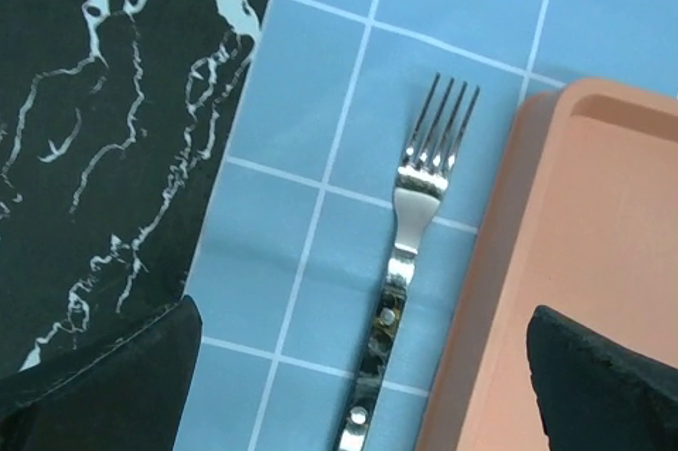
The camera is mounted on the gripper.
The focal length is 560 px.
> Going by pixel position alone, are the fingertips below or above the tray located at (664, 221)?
below
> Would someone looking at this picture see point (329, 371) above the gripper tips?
no
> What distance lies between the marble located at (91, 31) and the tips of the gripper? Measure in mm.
~193 mm
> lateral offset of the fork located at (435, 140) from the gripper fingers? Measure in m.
right by 0.034 m
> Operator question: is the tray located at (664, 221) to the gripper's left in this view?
no
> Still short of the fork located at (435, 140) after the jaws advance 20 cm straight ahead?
no
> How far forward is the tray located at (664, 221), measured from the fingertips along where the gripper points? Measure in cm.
~9.9 cm
